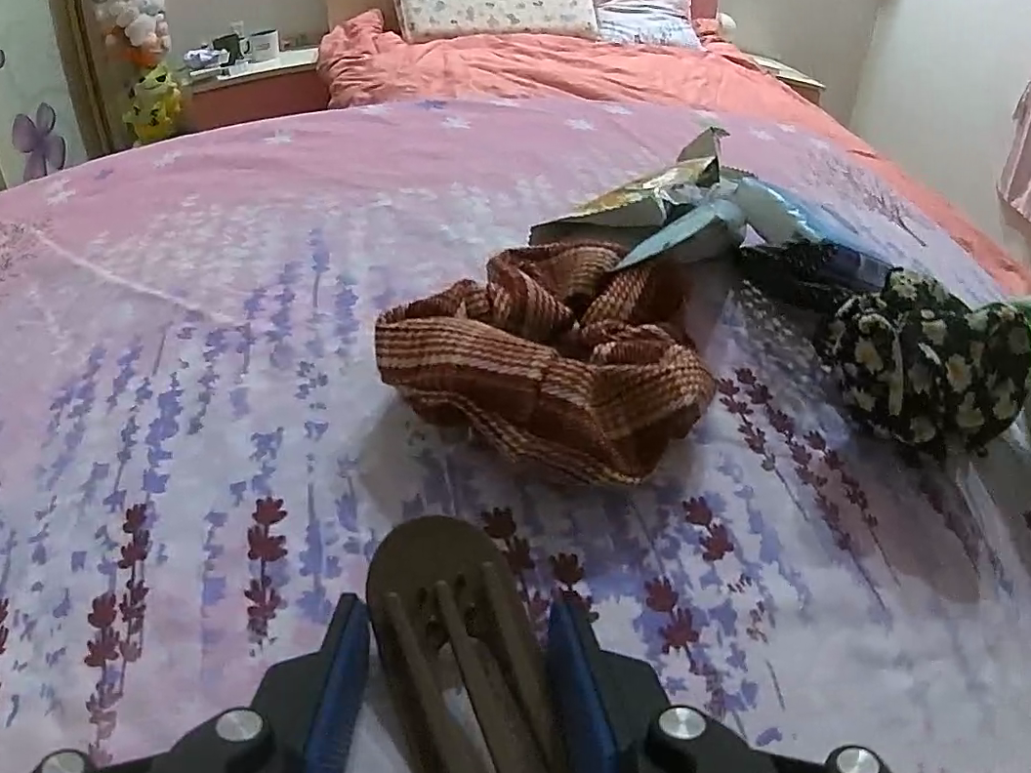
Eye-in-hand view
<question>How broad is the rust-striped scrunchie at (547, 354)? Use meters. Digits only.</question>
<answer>0.074</answer>
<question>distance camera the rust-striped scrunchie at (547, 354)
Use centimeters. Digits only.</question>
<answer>13.3</answer>
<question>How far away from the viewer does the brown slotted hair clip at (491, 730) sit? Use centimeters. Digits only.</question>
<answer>9.7</answer>
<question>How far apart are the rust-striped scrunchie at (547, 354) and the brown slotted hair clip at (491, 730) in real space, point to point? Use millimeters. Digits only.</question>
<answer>81</answer>
